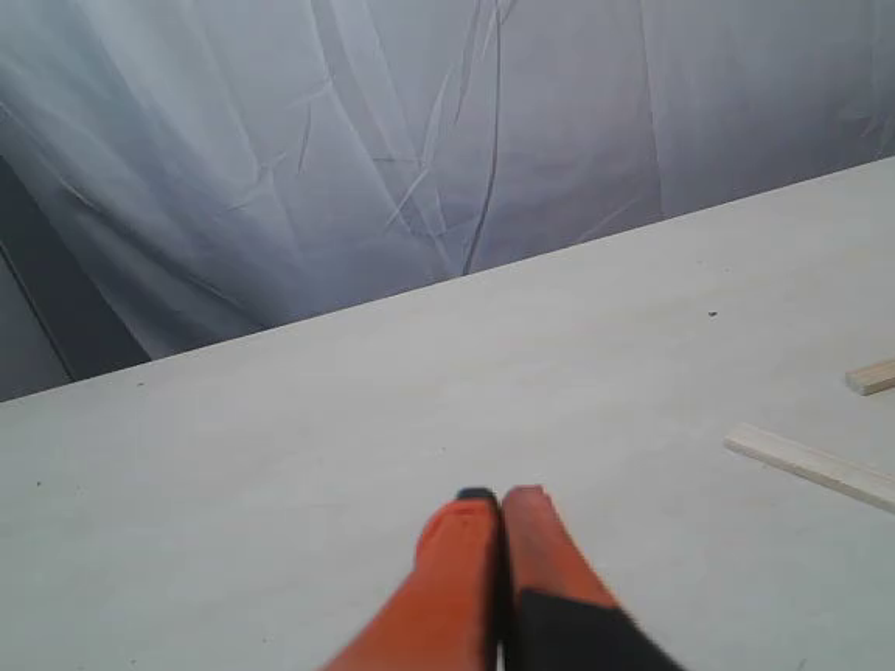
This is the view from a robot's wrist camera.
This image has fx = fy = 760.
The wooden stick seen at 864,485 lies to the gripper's right.
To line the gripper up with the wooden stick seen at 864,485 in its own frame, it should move 17.6 cm to the right and 12.4 cm down.
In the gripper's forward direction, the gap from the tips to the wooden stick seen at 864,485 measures 22.1 cm.
